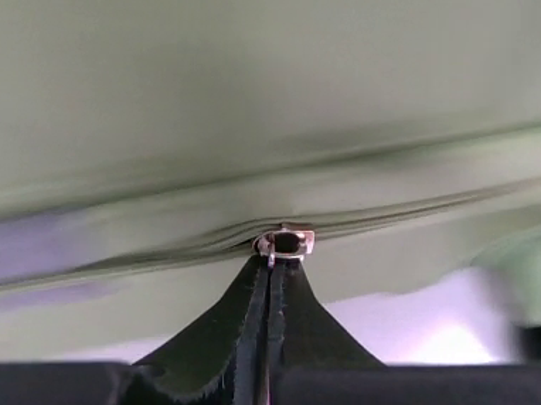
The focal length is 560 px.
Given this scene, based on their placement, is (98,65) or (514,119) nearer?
(98,65)

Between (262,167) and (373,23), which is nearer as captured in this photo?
(373,23)

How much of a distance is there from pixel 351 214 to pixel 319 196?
0.048 ft

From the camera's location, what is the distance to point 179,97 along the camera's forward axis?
0.102 meters

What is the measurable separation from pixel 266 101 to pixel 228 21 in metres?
0.020

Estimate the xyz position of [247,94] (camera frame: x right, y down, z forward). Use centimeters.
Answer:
(-0.4, -2.0, 10.4)

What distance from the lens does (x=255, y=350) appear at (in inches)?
3.49

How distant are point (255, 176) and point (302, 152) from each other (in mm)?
12

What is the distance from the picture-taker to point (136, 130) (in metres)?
0.106

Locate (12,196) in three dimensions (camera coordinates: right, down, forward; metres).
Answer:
(-0.053, -0.001, 0.116)

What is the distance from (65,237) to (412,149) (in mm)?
80

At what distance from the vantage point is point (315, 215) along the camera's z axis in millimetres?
138

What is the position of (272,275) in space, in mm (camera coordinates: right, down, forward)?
(1, 16, 128)

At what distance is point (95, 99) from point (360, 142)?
2.18 inches

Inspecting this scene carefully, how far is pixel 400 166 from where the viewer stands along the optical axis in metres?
0.130

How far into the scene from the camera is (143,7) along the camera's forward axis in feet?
0.280

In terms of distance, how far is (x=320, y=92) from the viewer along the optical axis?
4.22 inches

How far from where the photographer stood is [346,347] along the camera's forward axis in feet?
0.280

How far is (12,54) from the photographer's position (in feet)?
0.289

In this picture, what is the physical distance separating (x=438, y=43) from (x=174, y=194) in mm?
63

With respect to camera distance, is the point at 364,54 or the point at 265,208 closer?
the point at 364,54
